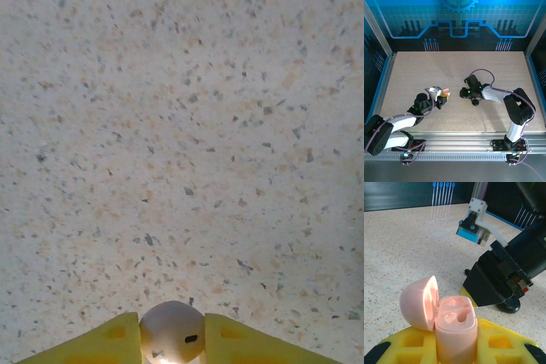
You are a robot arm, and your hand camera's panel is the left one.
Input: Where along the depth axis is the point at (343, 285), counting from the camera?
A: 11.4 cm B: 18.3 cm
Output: A
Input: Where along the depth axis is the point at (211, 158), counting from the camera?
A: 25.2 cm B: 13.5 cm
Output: B
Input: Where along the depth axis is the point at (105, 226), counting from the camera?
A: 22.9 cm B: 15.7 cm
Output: B
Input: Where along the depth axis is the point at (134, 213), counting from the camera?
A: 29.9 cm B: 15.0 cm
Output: B
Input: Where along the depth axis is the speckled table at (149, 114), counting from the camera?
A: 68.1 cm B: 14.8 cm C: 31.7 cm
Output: B
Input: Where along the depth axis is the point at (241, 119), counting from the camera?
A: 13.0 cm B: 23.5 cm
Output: A
